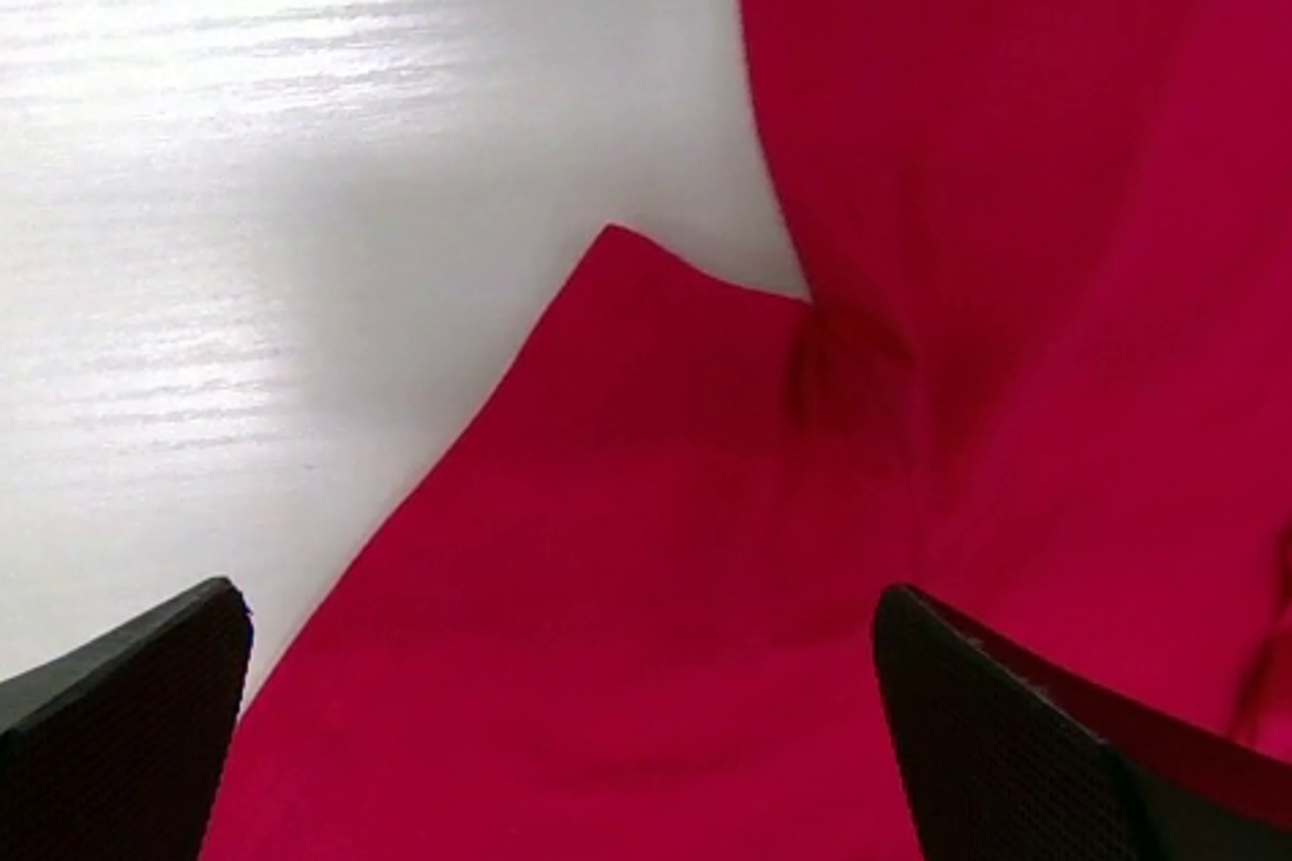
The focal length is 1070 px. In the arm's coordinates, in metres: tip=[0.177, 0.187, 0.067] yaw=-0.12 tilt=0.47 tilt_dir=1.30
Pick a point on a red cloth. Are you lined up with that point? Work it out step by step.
Red cloth: at (1099, 77)
Going straight down, the gripper lands at: (537, 447)
Error right in the image ~ 0.095 m
Error up in the image ~ 0.066 m
Image right, in the arm's axes = (cos(yaw), sin(yaw)) = (cos(-0.12), sin(-0.12)) = (0.993, -0.120)
Image up, in the arm's axes = (-sin(yaw), cos(yaw)) = (0.120, 0.993)
Move = error right * image right + error up * image up = 0.095 * (0.993, -0.120) + 0.066 * (0.120, 0.993) = (0.102, 0.054) m
New position = tip + move = (0.177, 0.187) + (0.102, 0.054) = (0.279, 0.241) m
Length of the move = sqrt(0.102**2 + 0.054**2) = 0.115 m
Lined up (within 0.02 m)? 0.115 >= 0.02, so no
